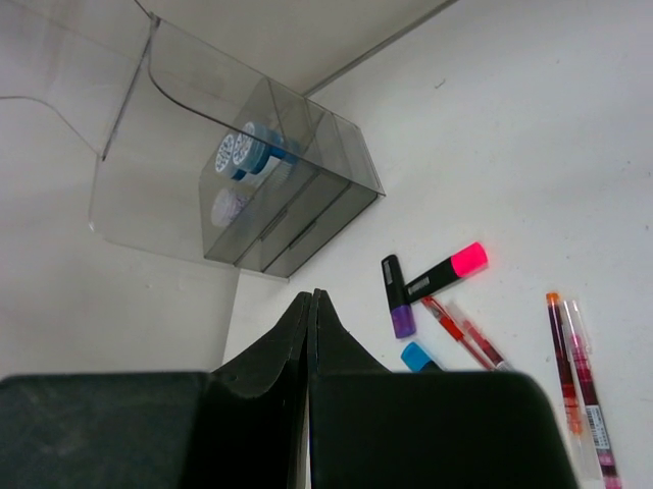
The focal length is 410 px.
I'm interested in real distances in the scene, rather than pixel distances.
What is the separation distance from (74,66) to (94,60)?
0.04m

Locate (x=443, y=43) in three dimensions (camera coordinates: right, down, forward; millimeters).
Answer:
(158, -281, 550)

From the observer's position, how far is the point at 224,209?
23.53 inches

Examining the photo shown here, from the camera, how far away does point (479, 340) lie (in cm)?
39.1

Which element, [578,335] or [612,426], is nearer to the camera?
[612,426]

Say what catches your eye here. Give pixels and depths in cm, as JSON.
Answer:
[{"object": "markers", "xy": [444, 270], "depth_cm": 43.3}]

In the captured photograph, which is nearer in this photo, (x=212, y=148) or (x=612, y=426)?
(x=612, y=426)

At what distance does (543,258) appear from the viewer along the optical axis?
0.37 meters

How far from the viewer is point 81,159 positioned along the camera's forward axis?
74.6 cm

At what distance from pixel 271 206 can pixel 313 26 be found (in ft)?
1.14

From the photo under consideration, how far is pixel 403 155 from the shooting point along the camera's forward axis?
55.4cm

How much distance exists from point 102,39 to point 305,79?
392 millimetres

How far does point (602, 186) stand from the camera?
0.34 m

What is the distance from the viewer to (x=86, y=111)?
0.76 m

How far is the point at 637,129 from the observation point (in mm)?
331

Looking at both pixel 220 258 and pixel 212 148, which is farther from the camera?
pixel 212 148

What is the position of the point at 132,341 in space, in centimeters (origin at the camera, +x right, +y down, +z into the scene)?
(-37.6, 18.1, 76.7)

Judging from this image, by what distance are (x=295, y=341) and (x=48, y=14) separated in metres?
0.90
